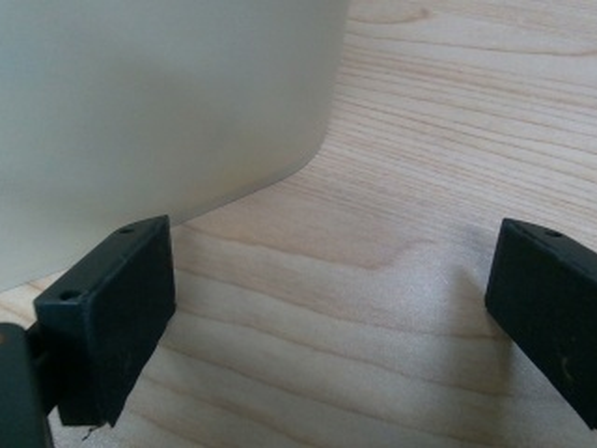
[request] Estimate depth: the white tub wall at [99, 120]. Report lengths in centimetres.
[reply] About 7 centimetres from the camera.
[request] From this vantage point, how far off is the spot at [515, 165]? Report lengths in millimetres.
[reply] About 119 millimetres from the camera.
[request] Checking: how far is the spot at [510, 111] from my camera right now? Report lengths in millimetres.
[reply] Its depth is about 129 millimetres.
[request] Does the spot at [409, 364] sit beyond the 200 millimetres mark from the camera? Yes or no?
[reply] No.
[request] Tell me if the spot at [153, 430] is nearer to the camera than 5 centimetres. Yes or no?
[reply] No.
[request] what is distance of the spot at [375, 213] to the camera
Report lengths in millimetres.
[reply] It's 111 millimetres away.
